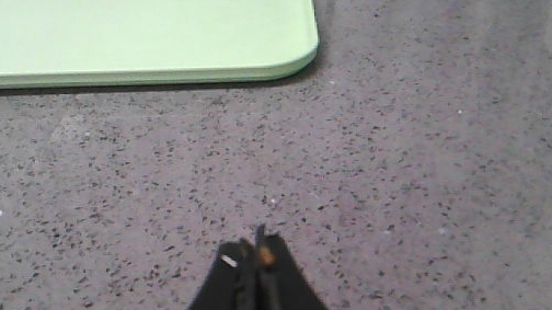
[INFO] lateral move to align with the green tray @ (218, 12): 2.4 cm to the left
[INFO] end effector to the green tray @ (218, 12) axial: 31.6 cm
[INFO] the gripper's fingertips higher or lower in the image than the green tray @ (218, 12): lower
